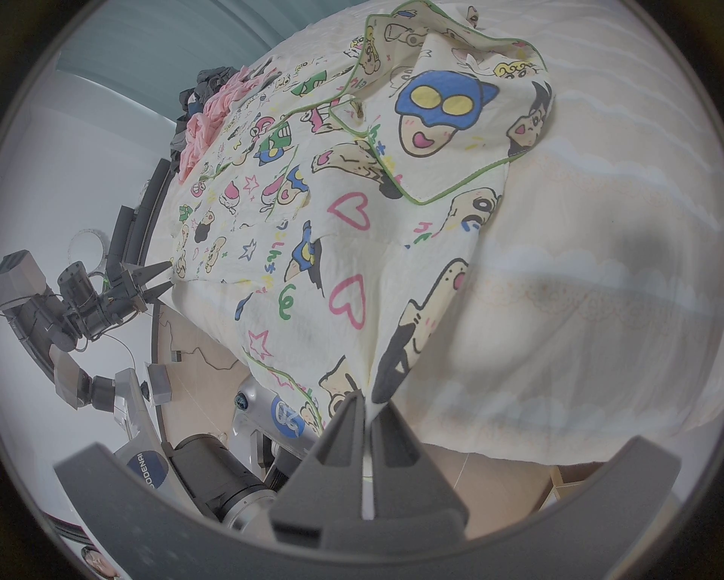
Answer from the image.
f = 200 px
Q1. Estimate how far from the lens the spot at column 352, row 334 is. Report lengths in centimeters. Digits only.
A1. 8.5

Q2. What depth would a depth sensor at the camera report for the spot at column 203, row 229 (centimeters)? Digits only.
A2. 23.4

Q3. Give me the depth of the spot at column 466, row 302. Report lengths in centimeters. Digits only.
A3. 8.9

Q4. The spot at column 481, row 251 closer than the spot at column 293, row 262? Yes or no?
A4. yes

